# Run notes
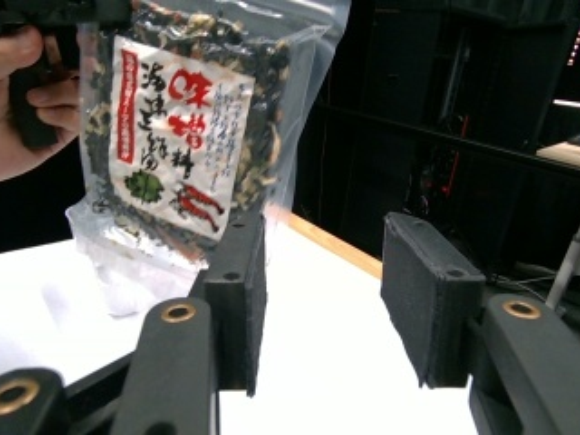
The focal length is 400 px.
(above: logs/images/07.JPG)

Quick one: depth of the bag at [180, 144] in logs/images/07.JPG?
0.268m.
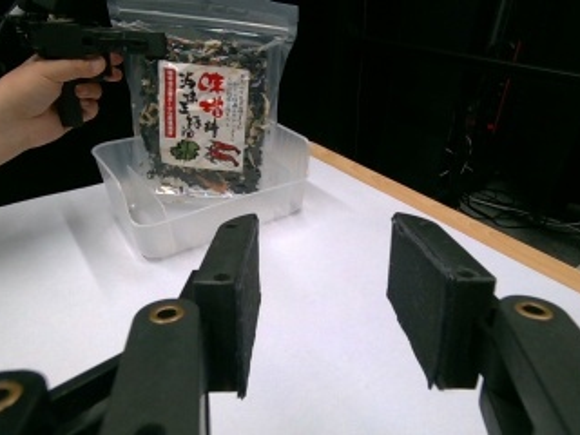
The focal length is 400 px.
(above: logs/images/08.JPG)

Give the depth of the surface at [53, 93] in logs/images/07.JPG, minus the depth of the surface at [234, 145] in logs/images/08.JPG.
-0.187m.
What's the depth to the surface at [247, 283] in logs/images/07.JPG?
0.073m.
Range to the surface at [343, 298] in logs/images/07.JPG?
0.521m.
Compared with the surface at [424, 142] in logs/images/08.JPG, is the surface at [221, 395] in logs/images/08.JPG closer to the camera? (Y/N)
Y.
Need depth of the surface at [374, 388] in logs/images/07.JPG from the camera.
0.388m.
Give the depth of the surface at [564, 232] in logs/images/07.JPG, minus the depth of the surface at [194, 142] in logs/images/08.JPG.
1.469m.
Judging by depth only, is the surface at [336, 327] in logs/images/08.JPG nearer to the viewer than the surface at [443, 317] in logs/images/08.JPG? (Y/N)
N.
